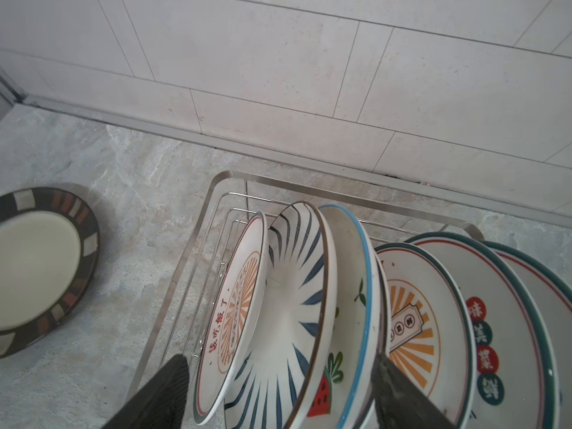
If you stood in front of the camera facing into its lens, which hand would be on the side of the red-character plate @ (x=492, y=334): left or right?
left
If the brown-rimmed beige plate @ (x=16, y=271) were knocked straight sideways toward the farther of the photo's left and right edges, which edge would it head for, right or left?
right
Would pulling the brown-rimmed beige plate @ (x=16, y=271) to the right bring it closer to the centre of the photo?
yes
